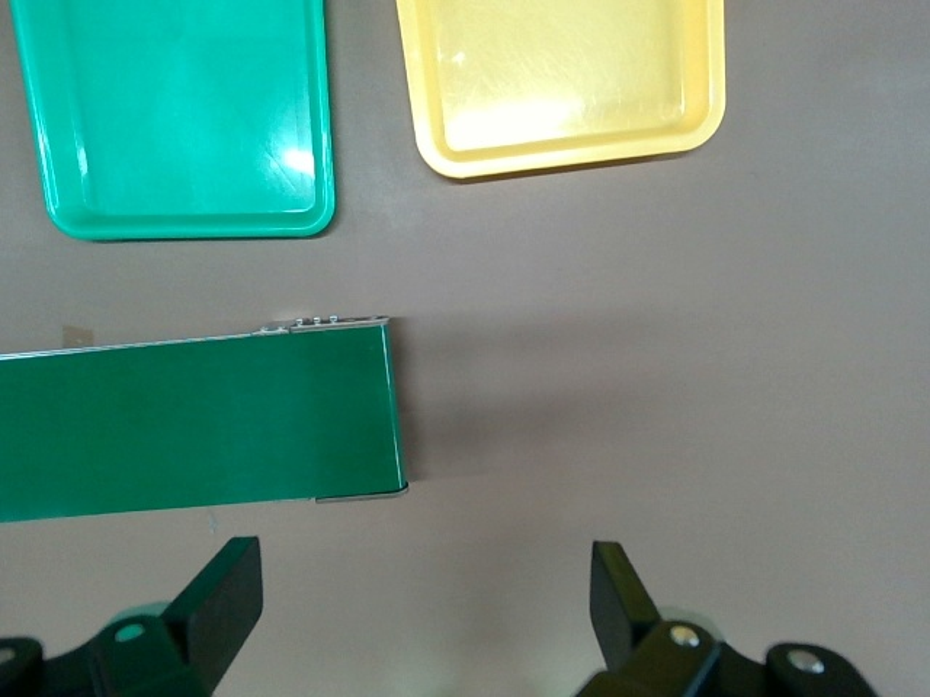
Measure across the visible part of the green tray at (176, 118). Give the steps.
Physical size ≈ 25.4 cm
Opposite edges: (31, 120), (330, 116)
Size in pixels = sqrt((330 - 31)^2 + (120 - 116)^2) = 299 px
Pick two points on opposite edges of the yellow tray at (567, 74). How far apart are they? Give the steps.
Physical size ≈ 26.6 cm
Opposite edges: (410, 90), (724, 90)
Size in pixels = 724 - 410 = 314 px
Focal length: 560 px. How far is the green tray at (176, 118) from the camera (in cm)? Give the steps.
Distance = focal length * physical size / size in pixels = 560 * 25.4 / 299 = 47.6 cm
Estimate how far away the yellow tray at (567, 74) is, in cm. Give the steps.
Distance = focal length * physical size / size in pixels = 560 * 26.6 / 314 = 47.4 cm
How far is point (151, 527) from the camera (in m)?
0.579
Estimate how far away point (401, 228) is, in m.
0.519
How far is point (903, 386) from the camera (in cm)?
55.3
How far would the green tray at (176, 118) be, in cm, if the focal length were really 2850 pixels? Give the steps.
Distance = focal length * physical size / size in pixels = 2850 * 25.4 / 299 = 242.1 cm
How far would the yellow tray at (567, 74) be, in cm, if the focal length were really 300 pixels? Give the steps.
Distance = focal length * physical size / size in pixels = 300 * 26.6 / 314 = 25.4 cm
